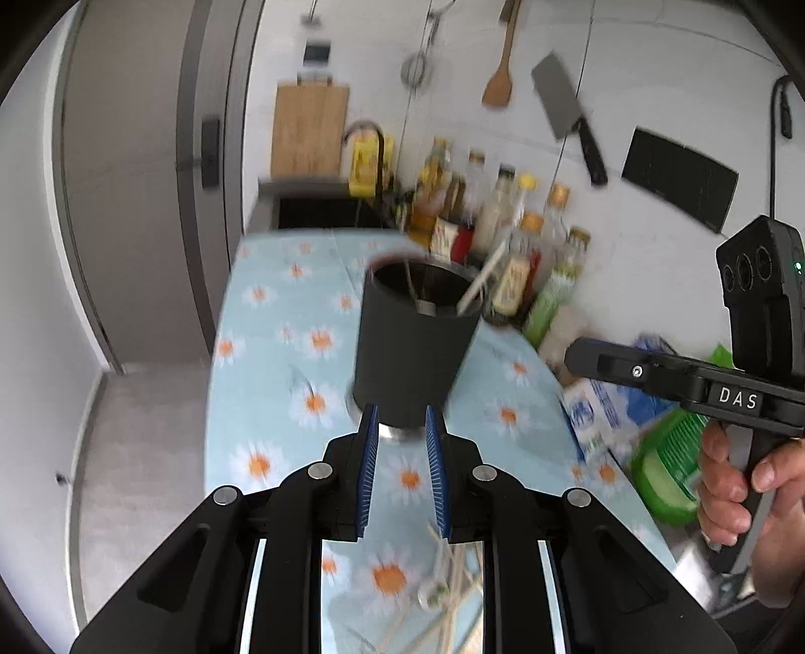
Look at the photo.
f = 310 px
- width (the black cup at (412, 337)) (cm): 9
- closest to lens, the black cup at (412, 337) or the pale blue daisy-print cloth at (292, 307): black cup
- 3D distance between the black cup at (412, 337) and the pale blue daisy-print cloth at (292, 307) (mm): 293
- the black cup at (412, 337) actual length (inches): 7
